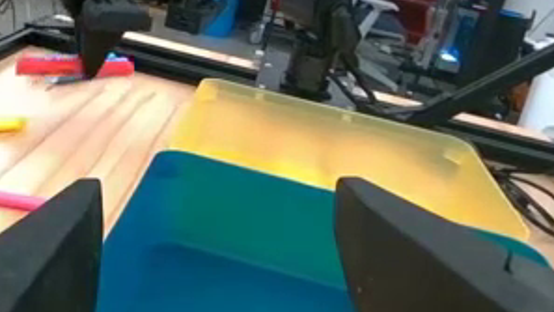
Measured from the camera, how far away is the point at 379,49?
11.796ft

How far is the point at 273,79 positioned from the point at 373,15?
278.7 cm

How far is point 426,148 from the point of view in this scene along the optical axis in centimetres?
61.4

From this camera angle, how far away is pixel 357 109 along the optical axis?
79.1cm

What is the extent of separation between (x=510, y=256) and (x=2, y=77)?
2.118 feet

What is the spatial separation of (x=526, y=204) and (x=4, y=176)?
50.9 cm

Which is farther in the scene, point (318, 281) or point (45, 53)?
point (45, 53)

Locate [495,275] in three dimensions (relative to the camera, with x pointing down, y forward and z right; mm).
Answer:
(13, 75, 24)

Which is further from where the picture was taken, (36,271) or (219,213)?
(219,213)

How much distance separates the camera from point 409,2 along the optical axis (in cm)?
371.9

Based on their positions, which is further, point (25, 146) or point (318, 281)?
point (25, 146)

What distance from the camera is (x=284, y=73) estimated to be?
77.8cm

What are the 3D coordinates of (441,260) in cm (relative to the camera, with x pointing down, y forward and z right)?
(1.2, 7.9, 1.9)

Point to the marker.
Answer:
(68, 68)

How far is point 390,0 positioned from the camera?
3.675 meters

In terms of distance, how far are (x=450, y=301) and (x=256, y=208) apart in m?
0.342

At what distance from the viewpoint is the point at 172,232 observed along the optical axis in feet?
1.388

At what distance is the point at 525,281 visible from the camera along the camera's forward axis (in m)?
0.074
